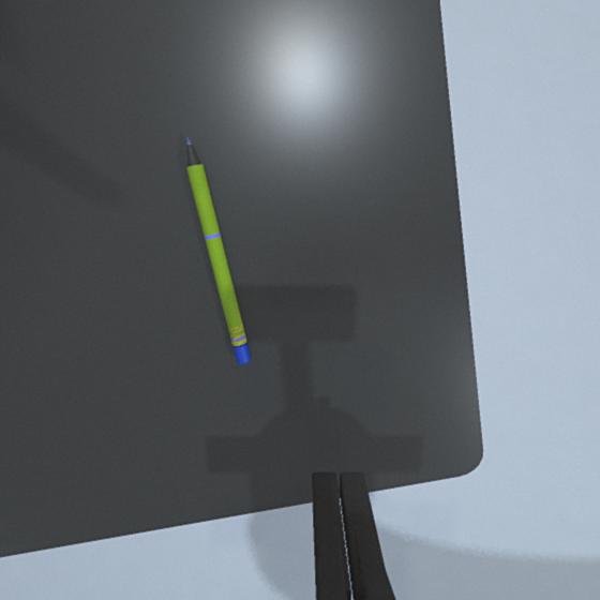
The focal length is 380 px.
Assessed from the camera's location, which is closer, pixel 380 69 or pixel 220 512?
pixel 380 69

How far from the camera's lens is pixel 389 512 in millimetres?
235

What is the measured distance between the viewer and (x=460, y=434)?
0.218 meters

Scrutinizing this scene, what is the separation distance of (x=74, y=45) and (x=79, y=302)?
117 mm

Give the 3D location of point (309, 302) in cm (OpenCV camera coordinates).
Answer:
(0.5, 0.1, 19.6)

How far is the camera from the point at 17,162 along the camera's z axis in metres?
0.176

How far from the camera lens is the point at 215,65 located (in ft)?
0.542

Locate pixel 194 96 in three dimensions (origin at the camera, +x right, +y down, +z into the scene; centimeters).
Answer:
(-4.7, -9.1, 16.9)

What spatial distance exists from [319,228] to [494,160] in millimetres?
88

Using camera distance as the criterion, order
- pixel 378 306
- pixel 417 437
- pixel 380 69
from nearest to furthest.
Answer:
pixel 380 69, pixel 378 306, pixel 417 437

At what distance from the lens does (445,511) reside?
0.234 m

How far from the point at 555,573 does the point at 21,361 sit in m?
0.355

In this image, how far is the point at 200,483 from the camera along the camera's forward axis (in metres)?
0.228

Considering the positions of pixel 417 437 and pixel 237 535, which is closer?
pixel 417 437

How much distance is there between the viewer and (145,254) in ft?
0.618

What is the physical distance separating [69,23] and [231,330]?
0.497 feet

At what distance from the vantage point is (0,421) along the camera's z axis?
21.5 centimetres
